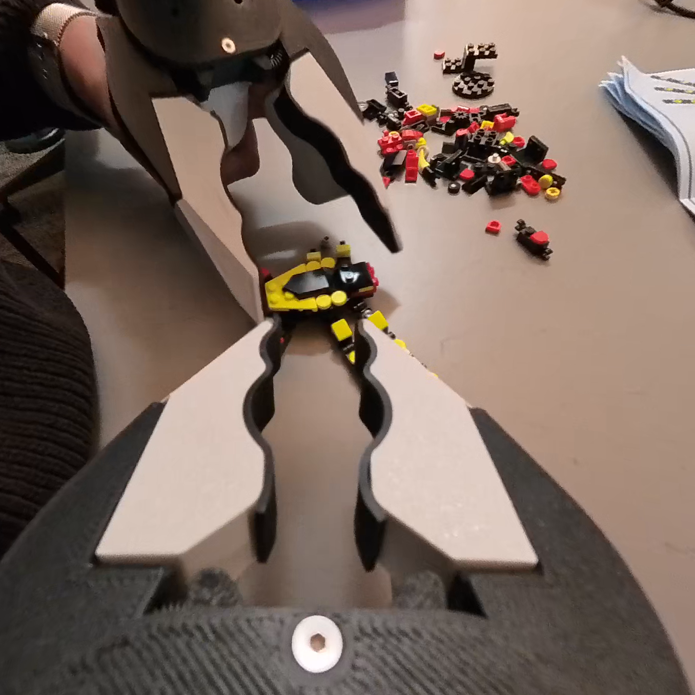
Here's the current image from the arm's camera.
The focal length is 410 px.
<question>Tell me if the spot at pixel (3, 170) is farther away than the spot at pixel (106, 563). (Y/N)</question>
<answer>Y</answer>
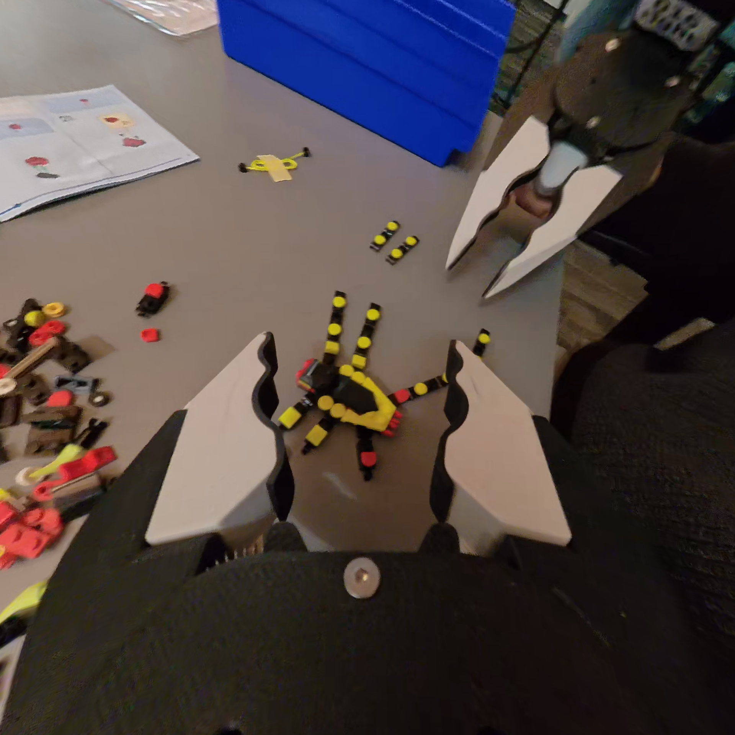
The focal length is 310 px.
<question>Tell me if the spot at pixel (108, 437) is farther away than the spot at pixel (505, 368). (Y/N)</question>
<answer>N</answer>
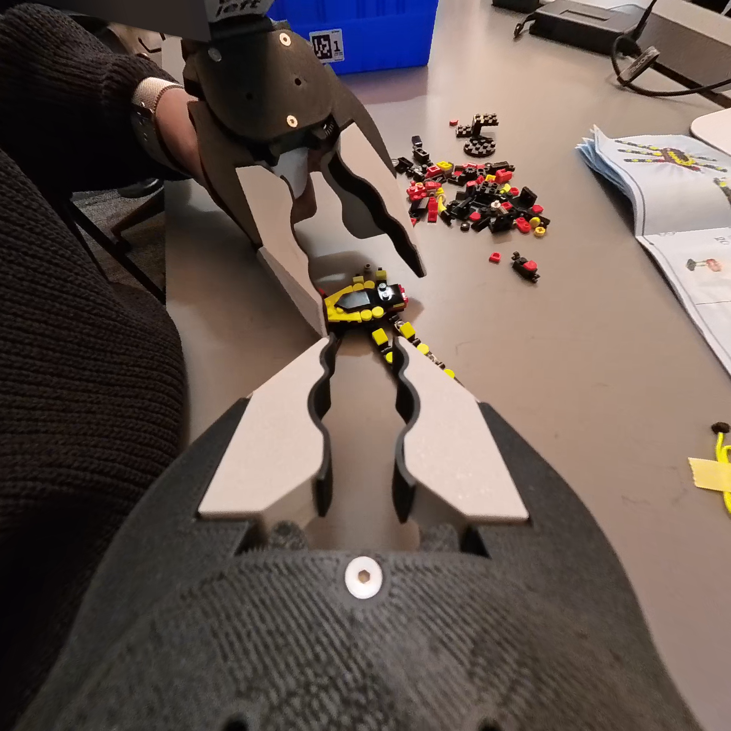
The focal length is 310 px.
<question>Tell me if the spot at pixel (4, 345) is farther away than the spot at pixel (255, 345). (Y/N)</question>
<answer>N</answer>
